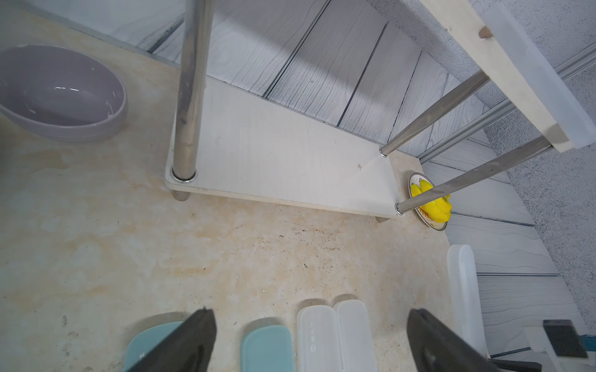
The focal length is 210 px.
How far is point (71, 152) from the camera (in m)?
0.271
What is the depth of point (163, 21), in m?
0.366
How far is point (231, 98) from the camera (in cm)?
36.0
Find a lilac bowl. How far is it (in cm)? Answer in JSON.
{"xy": [60, 93], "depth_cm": 27.0}
